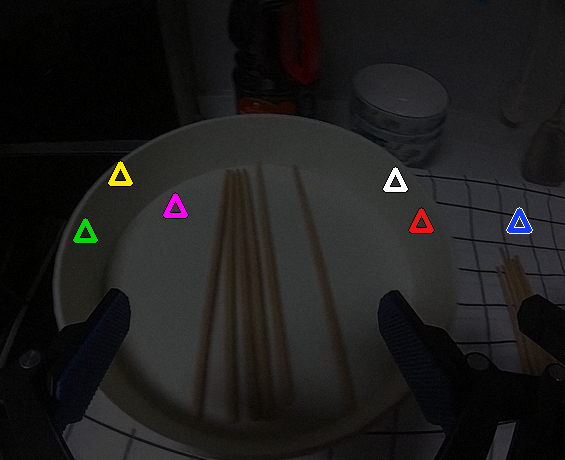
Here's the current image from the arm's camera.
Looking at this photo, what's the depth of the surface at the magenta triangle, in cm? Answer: 30.3 centimeters.
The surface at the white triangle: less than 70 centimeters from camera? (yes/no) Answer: Yes.
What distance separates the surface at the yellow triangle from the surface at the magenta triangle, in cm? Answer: 6.4 centimeters.
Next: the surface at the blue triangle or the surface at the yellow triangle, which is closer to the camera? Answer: The surface at the yellow triangle.
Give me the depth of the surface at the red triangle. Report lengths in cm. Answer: 24.9 centimeters.
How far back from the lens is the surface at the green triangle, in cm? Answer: 22.9 centimeters.
